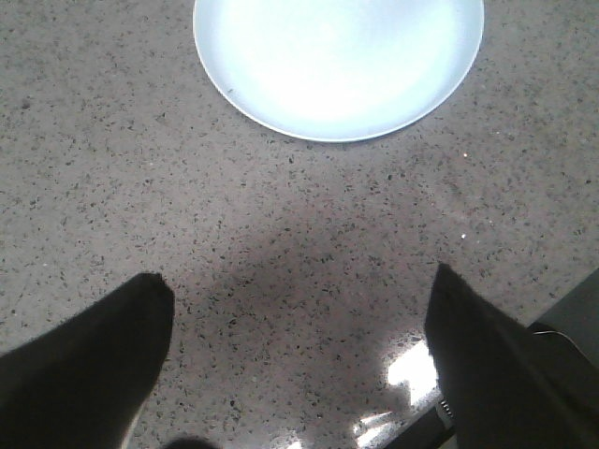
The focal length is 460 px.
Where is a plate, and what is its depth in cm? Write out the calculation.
Location: (325, 70)
Edges: (206, 71), (467, 71)
Size in the image = 467 − 206 = 261 px
Actual size ≈ 16.0 cm
Depth = focal length × actual size / size in the image = 460 × 16.0 / 261 = 28.2 cm
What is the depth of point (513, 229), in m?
0.267
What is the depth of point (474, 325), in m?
0.091
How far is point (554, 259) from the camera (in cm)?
26.0
